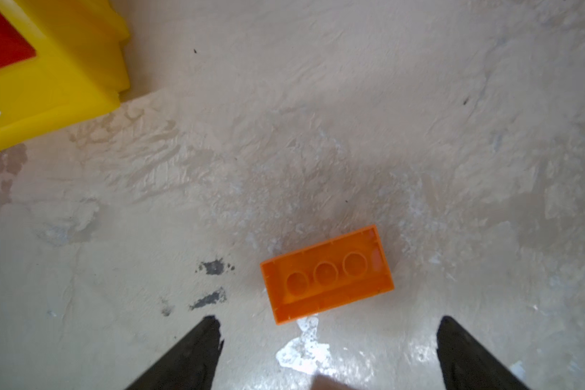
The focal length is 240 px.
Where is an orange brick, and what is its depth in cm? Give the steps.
Location: (316, 278)
Endpoints: (267, 292), (385, 256)
Apparent size = √((385 − 267)² + (292 − 256)²) = 123 px
Actual size ≈ 6.4 cm
Depth = focal length × actual size ÷ apparent size = 240 × 6.4 ÷ 123 = 12.5 cm
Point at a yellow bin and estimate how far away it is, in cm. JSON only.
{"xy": [59, 88], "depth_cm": 11.3}
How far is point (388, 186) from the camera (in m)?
0.136
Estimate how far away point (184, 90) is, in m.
0.149
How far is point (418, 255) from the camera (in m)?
0.133
